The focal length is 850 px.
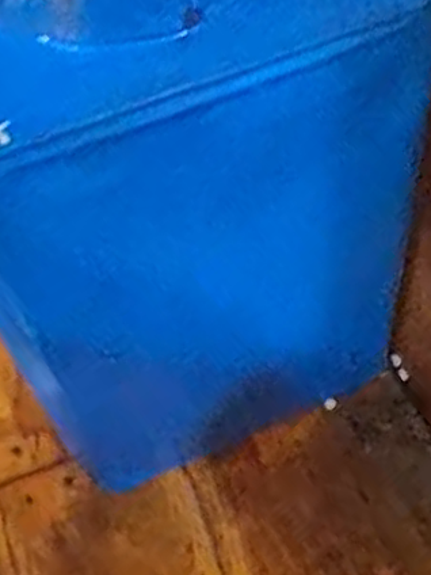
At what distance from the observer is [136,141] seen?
343mm

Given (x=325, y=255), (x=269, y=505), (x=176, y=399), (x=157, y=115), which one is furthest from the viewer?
(x=269, y=505)

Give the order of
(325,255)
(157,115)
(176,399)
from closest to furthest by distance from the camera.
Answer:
(157,115) → (325,255) → (176,399)

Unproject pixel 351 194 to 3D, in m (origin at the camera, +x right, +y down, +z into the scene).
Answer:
(0.074, -0.050, 0.451)

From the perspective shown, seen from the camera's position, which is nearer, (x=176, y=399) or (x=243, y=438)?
(x=176, y=399)

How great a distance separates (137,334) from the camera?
475 mm

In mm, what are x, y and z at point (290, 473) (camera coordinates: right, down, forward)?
(54, 132, 597)

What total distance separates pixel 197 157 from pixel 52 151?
71 millimetres

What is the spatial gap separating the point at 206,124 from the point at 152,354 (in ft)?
0.579

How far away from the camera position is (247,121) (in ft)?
1.215

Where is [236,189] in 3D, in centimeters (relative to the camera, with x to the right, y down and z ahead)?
(1.1, -4.7, 40.8)

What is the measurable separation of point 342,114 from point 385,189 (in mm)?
73

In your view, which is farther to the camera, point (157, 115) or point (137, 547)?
point (137, 547)

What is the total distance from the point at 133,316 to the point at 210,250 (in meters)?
0.059

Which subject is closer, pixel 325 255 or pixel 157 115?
pixel 157 115

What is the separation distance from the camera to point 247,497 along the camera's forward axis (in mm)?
591

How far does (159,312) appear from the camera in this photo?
46.7 centimetres

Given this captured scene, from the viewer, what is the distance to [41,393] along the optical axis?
0.500m

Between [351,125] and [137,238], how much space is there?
118 mm

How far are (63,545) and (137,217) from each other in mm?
295

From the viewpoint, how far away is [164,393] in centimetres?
52.5

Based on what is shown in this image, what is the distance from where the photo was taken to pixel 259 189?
0.416 meters

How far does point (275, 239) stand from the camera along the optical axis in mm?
453
